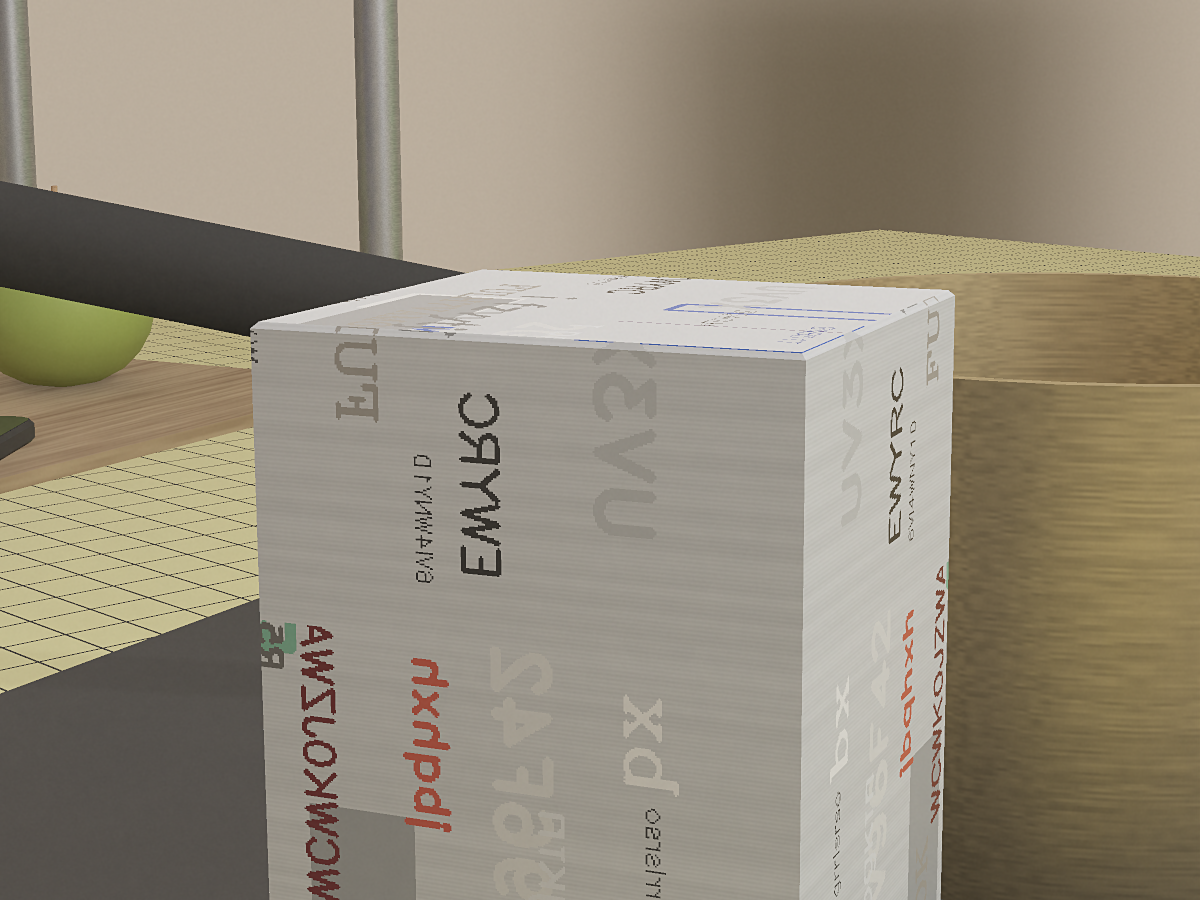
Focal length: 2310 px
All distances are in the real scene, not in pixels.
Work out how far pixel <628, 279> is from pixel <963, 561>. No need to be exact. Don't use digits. ten centimetres
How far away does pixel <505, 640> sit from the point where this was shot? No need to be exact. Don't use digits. twenty-eight centimetres
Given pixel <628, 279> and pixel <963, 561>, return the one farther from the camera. pixel <963, 561>
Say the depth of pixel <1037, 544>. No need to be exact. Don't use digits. thirty-nine centimetres
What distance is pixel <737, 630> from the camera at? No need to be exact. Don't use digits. twenty-seven centimetres
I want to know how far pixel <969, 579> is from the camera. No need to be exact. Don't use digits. forty centimetres
